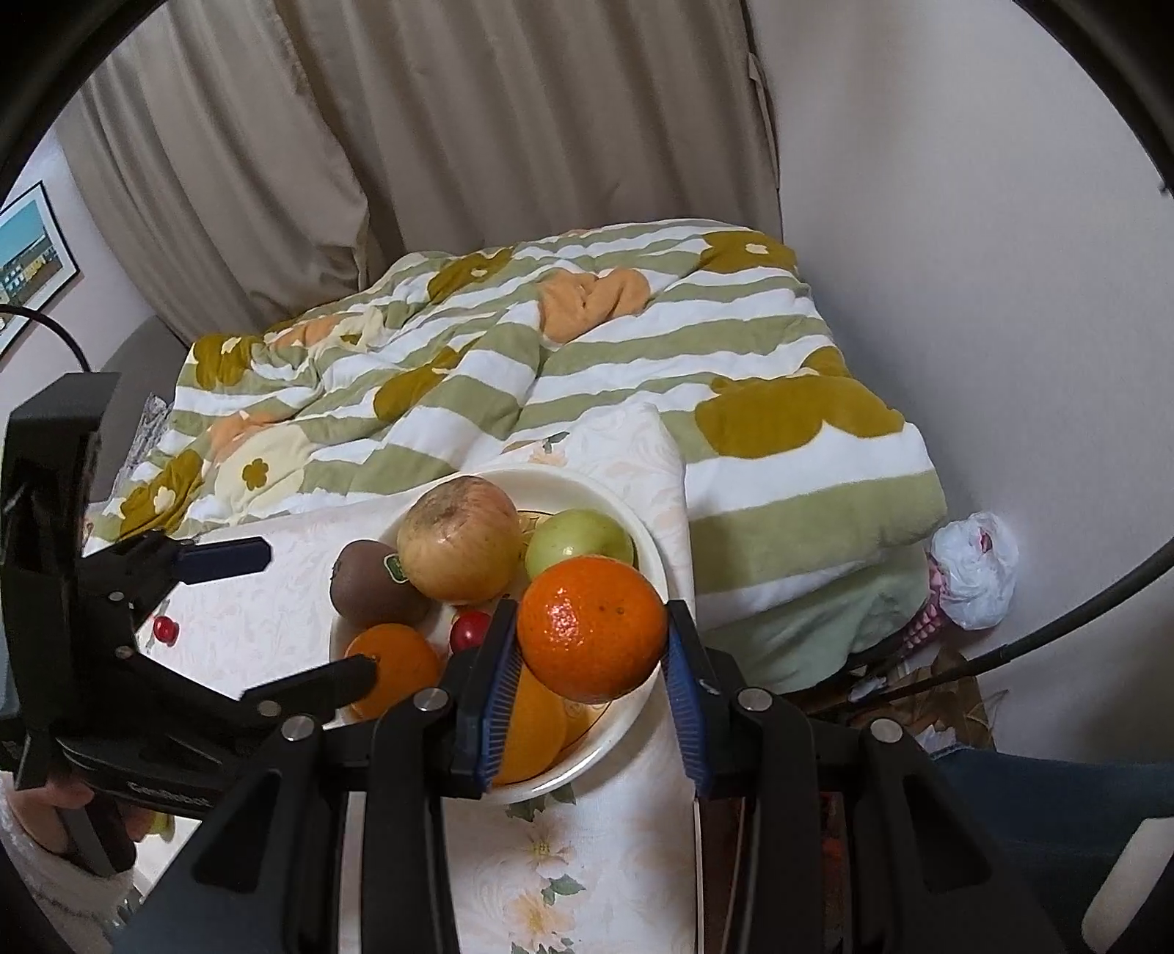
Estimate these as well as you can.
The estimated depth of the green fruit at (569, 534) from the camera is 22cm.
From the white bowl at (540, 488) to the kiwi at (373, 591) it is 12cm.
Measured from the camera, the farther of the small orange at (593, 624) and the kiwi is the kiwi.
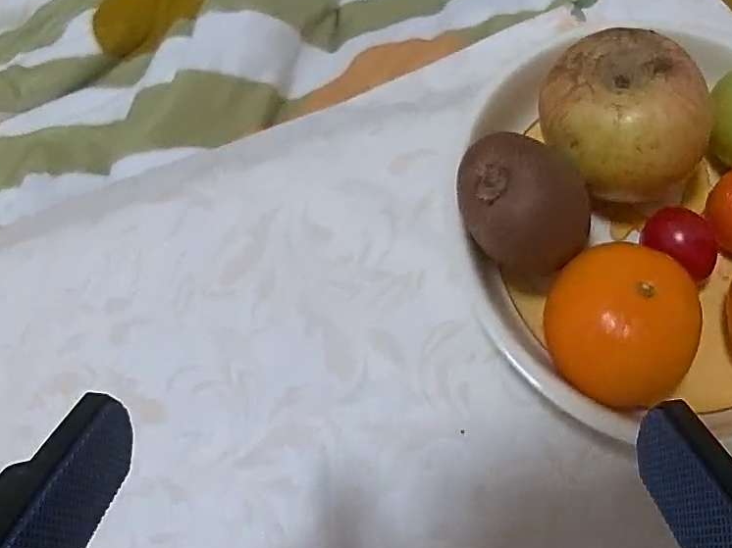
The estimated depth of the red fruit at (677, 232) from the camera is 22cm.
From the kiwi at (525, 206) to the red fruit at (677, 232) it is 7cm.
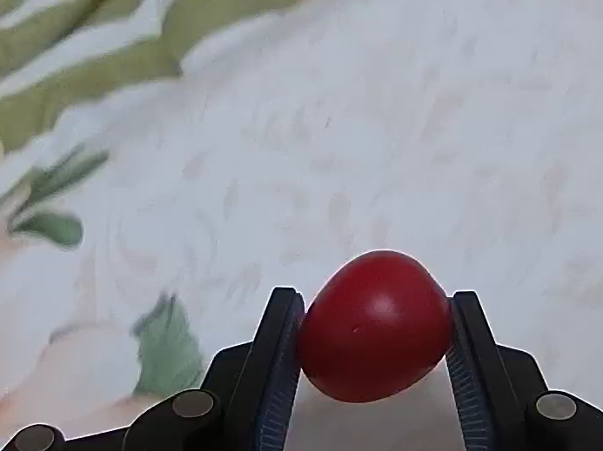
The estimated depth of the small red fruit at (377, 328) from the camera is 10cm.
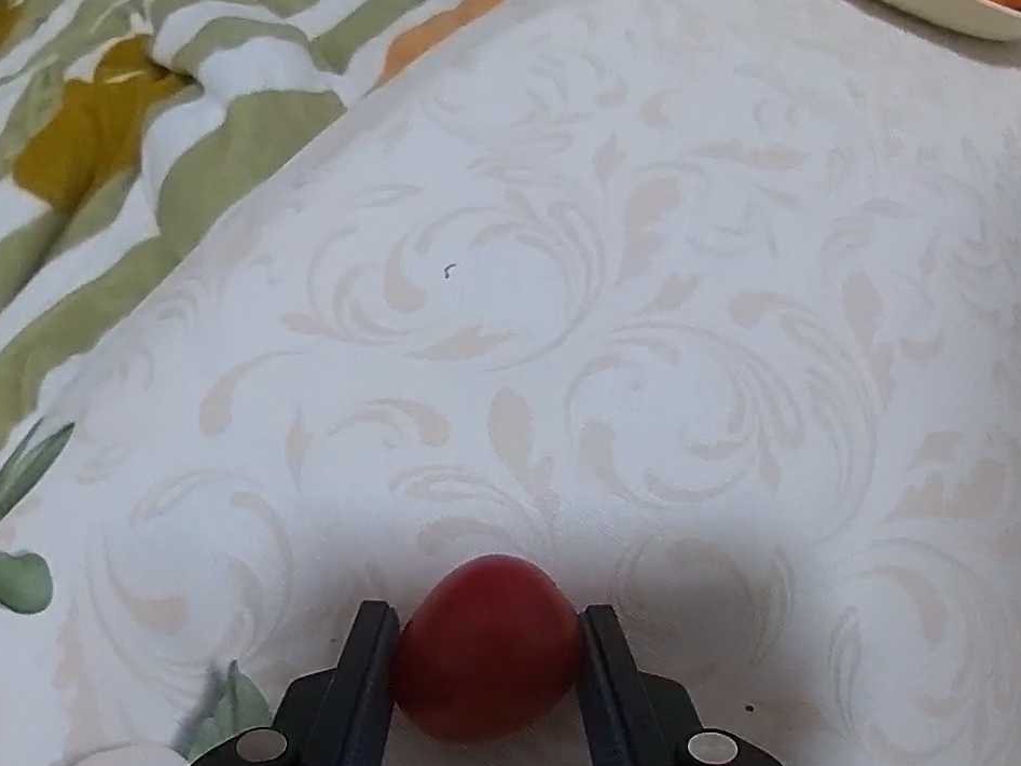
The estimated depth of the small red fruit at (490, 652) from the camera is 10cm.
